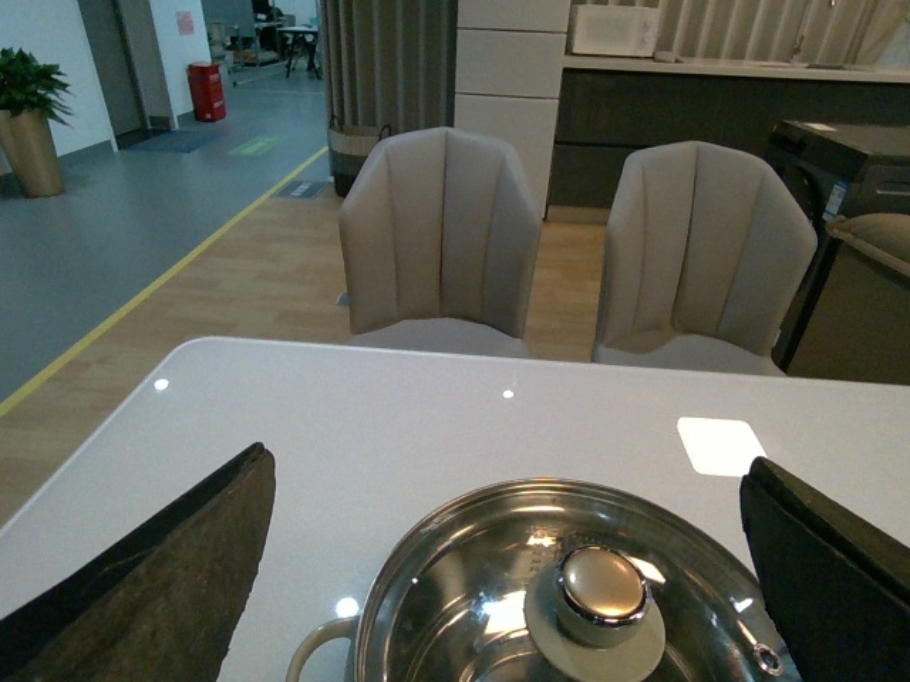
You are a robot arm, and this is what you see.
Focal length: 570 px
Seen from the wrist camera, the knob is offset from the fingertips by 0.06 m to the right.
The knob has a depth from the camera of 0.26 m.
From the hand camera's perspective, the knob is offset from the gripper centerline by 0.16 m down.
